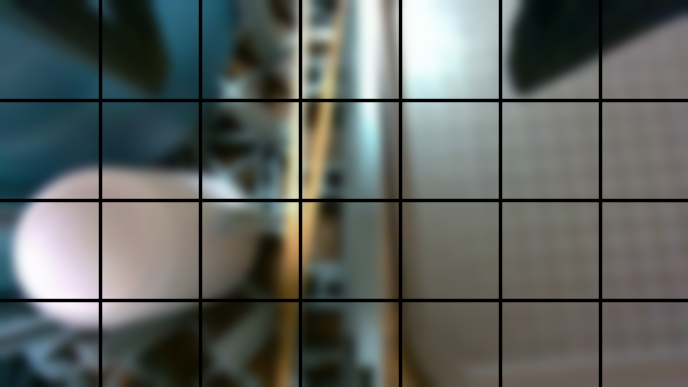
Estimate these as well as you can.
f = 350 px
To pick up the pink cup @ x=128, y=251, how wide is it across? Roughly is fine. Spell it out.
five centimetres
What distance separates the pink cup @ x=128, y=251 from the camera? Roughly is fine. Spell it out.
twelve centimetres
